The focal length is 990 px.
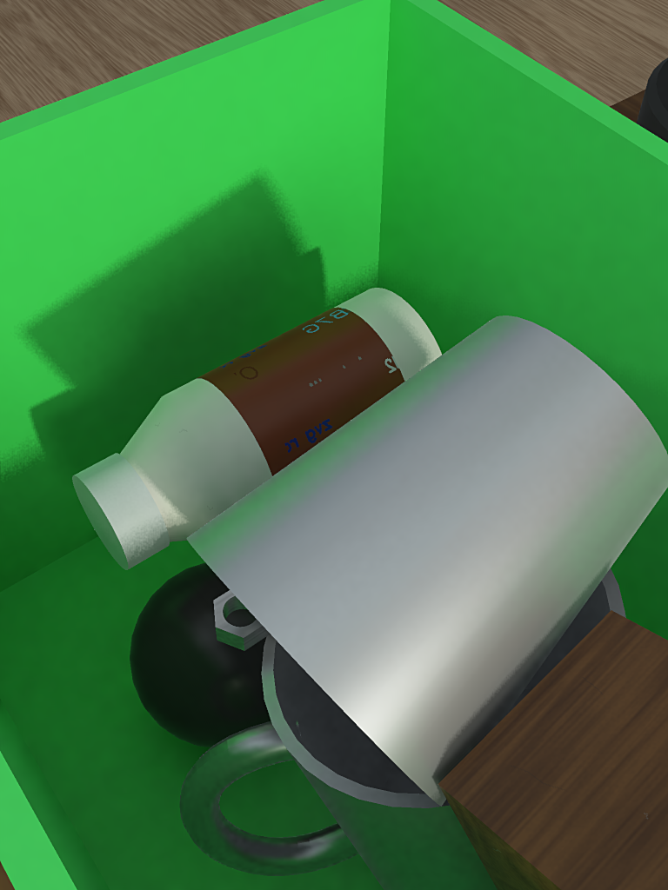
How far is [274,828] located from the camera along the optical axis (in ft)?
0.99

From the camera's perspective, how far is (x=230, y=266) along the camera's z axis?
31.7 centimetres

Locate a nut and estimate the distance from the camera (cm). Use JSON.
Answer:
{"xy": [232, 633], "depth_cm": 23.5}

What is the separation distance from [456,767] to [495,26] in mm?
2242

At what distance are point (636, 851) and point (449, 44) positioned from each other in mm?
213

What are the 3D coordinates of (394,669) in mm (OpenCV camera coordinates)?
(10, 39, 170)

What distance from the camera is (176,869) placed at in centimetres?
29.3

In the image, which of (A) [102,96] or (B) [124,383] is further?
(B) [124,383]

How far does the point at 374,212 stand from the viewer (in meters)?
0.34

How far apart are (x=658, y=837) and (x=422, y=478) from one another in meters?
0.07

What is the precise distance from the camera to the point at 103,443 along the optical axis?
13.16 inches

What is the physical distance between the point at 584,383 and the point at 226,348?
0.18 metres

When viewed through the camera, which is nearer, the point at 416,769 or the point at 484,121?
the point at 416,769

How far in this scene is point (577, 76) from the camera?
2.05 metres

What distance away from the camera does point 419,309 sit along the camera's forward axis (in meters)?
0.36

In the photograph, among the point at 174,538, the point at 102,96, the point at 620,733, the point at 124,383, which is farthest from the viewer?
the point at 124,383

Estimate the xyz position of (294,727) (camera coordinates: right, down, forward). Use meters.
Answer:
(-0.009, 0.067, 0.233)

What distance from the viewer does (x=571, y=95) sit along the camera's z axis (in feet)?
0.82
